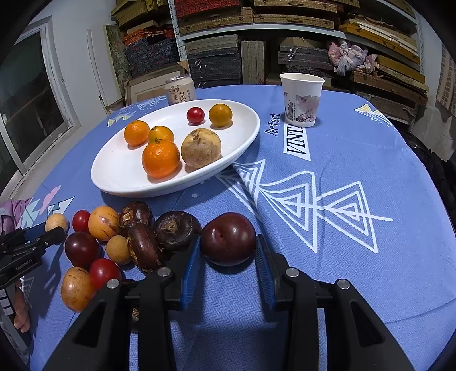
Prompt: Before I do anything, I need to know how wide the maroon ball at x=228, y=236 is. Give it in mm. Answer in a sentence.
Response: To grasp the maroon ball at x=228, y=236, the gripper must open about 39 mm.

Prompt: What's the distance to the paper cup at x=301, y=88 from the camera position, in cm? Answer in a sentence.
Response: The estimated depth of the paper cup at x=301, y=88 from the camera is 20.7 cm.

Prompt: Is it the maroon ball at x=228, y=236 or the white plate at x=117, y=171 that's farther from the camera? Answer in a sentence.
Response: Between the maroon ball at x=228, y=236 and the white plate at x=117, y=171, the object deeper in the scene is the white plate.

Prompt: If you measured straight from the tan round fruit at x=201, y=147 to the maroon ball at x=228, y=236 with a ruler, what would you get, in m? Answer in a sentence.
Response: The tan round fruit at x=201, y=147 and the maroon ball at x=228, y=236 sit about 0.099 m from each other.

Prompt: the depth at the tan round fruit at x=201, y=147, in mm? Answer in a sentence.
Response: The estimated depth of the tan round fruit at x=201, y=147 from the camera is 172 mm.

